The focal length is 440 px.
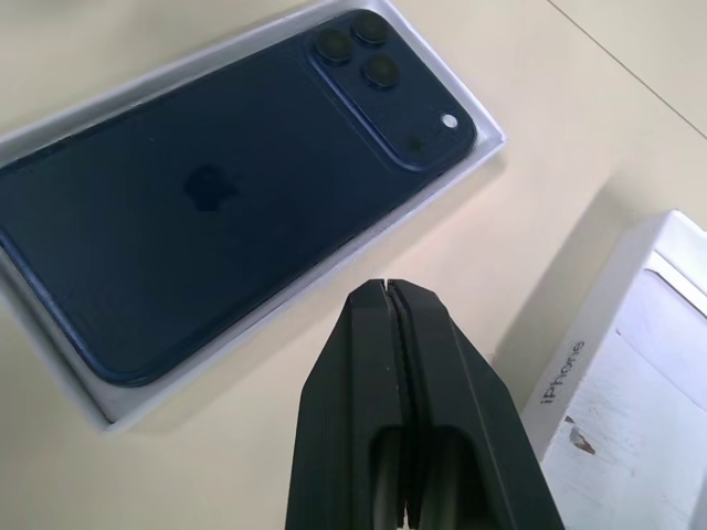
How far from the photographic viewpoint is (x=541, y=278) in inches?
6.81

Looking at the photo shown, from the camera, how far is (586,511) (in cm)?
14.4

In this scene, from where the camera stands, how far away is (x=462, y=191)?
17.6 centimetres

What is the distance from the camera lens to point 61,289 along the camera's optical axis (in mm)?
126

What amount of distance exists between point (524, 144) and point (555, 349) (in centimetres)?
9.0

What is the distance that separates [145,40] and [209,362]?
127 mm

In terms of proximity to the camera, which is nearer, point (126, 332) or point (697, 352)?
point (126, 332)

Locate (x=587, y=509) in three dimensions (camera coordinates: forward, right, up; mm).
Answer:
(144, 80, -82)

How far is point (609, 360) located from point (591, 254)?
44mm

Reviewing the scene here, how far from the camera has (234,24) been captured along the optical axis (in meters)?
0.177

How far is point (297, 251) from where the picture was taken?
148 mm

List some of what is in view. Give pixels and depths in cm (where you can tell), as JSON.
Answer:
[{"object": "phone", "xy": [232, 210]}, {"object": "white box", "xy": [67, 381], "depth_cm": 12.1}]

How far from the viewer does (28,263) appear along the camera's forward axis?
126 mm

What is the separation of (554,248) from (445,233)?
4.9cm

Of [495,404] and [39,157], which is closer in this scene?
[495,404]

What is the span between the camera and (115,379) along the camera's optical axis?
0.401 feet

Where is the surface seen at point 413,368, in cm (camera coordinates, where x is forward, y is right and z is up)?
(6.6, 1.0, -1.6)

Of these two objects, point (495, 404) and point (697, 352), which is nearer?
point (495, 404)
